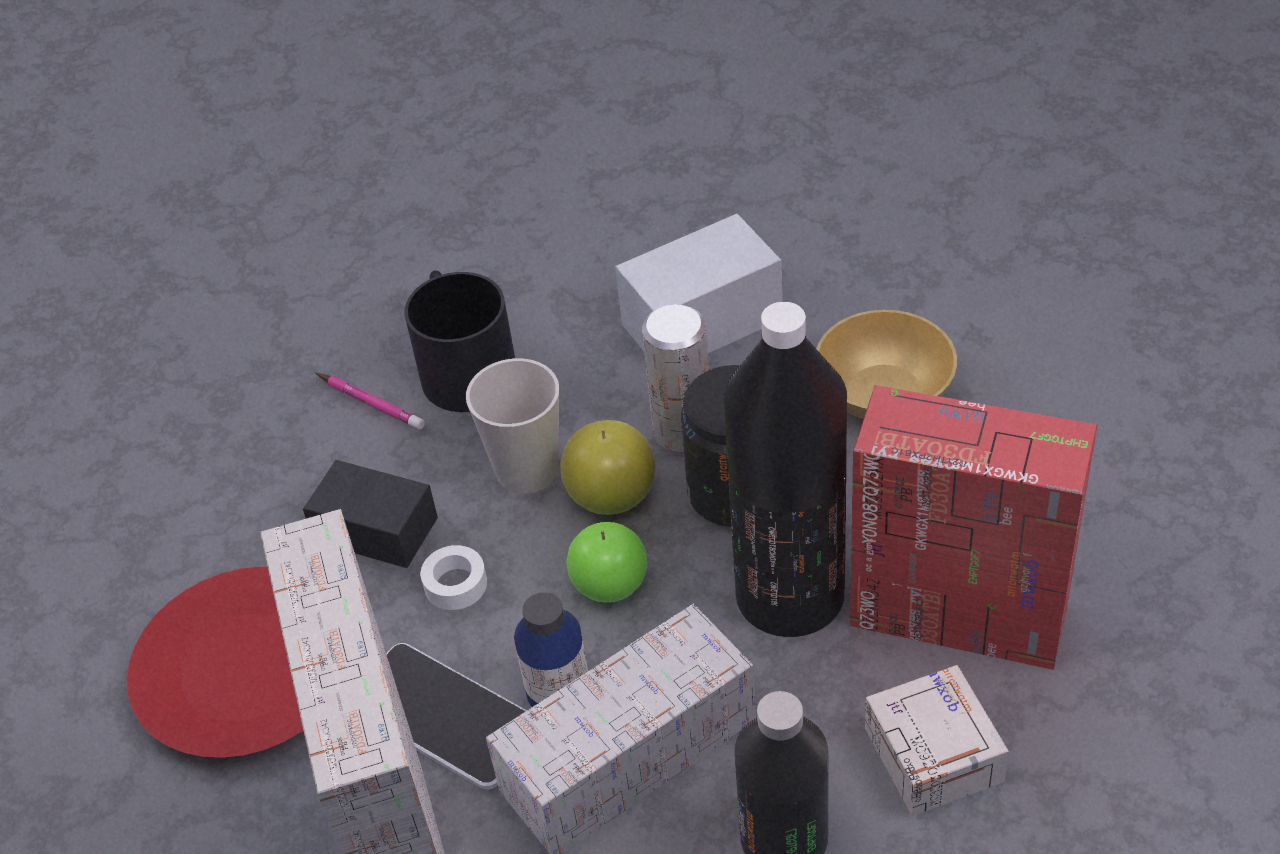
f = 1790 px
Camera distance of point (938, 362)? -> 1.57 m
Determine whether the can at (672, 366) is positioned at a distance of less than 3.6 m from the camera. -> Yes
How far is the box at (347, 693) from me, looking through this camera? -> 1.04 m
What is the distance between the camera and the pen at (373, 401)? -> 1.62 m
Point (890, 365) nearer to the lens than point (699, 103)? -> Yes
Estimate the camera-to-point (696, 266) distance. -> 1.61 m
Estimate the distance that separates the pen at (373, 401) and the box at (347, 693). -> 0.60 m
